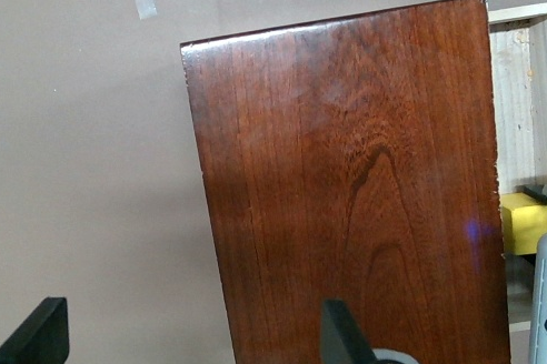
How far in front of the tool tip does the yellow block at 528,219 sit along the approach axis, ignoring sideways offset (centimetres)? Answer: Looks like 25 centimetres.
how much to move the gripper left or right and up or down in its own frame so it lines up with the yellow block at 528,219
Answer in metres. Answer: It's 0.31 metres to the right and 0.03 metres down.
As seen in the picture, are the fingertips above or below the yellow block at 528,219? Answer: In the picture, the fingertips are below the yellow block at 528,219.
